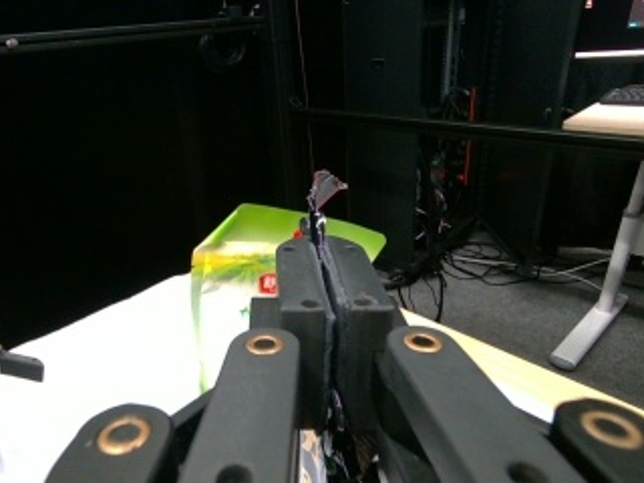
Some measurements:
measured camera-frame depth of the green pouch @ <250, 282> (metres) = 0.36
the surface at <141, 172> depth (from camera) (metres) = 1.33
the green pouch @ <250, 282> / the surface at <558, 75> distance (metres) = 1.40
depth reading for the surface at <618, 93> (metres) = 1.29
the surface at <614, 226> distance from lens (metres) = 1.87
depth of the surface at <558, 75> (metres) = 1.40
